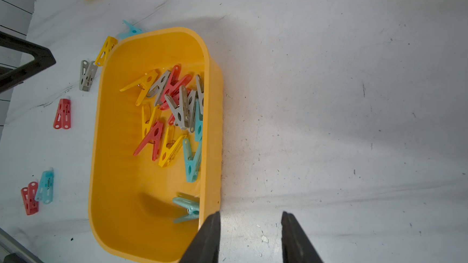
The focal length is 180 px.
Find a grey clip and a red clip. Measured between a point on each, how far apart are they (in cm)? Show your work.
Grey clip: at (89, 68), depth ≈ 33.9 cm
Red clip: at (62, 121), depth ≈ 35.2 cm
Offset in the image plane ≈ 11.3 cm
Depth offset = 35.2 - 33.9 = 1.3 cm
Distance = sqrt(offset in the image plane^2 + depth offset^2) = sqrt(11.3^2 + 1.3^2) = 11.4 cm
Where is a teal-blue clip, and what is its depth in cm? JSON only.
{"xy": [44, 194], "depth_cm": 34.3}
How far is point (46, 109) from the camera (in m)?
0.38
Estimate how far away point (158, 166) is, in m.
0.28
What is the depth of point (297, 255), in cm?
6.7
